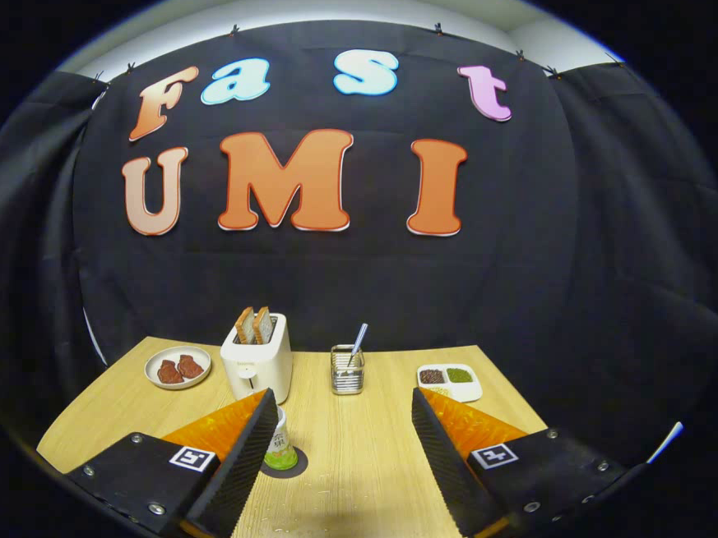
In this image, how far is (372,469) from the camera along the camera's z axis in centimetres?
32.5

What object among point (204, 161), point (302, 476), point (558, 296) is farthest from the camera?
point (558, 296)

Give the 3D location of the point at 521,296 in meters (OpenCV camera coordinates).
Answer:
(0.512, 0.089, 0.733)

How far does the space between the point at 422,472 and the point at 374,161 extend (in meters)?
0.78

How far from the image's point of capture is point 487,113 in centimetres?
62.6

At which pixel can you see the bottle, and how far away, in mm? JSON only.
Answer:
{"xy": [280, 448], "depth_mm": 293}

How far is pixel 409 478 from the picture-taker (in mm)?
303

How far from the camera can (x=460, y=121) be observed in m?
0.63

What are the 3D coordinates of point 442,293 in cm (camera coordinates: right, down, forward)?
(23.3, 7.7, 72.8)

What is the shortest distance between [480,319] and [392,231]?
0.41 metres

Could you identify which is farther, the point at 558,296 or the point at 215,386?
the point at 558,296

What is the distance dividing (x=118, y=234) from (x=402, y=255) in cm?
99.1

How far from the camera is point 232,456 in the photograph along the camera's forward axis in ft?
0.22

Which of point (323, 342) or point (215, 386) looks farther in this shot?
point (323, 342)

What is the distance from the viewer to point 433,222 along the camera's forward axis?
67.8cm

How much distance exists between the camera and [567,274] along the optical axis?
71.5cm

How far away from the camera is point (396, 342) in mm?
759

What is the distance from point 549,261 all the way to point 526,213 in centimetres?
19.5
